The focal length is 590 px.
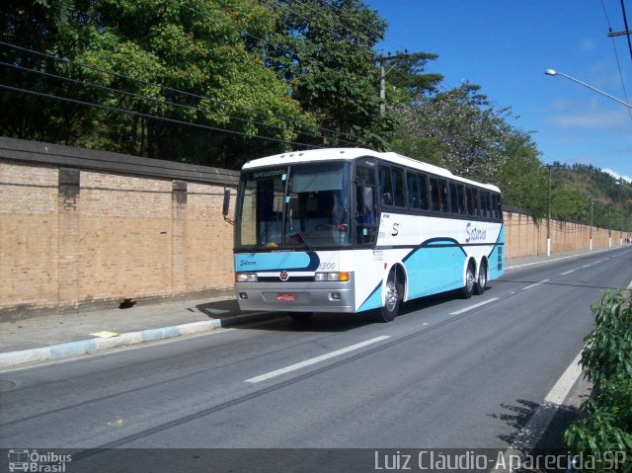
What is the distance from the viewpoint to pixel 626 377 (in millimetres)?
4598

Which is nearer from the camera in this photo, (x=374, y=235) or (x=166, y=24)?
(x=374, y=235)

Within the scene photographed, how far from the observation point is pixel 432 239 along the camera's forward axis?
1490 centimetres

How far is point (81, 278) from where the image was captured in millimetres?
13008

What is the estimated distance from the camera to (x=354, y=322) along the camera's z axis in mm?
12867

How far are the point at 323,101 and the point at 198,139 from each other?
628cm

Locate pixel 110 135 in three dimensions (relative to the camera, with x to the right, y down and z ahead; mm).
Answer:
(-7517, -3678, 21516)

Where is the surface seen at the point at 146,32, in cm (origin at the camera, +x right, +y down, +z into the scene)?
(-500, -604, 1741)

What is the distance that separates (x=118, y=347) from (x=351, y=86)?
52.3 feet

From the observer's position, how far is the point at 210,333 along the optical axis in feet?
38.6

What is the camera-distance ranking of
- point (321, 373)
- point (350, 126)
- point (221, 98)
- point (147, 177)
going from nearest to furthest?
1. point (321, 373)
2. point (147, 177)
3. point (221, 98)
4. point (350, 126)

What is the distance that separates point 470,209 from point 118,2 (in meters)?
11.9

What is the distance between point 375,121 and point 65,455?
2065cm

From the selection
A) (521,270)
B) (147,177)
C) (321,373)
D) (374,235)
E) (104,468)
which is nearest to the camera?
(104,468)

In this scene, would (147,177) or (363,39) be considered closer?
(147,177)

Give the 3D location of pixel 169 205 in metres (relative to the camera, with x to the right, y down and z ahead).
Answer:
(-3.84, -0.80, 15.45)

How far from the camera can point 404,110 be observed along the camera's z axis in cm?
3634

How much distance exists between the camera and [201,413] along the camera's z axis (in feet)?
20.2

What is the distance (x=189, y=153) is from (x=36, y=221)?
861 cm

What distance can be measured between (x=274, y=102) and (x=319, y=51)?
19.6 ft

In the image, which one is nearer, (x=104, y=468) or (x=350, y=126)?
(x=104, y=468)

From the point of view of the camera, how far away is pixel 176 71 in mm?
16594

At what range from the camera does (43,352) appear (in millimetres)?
9086
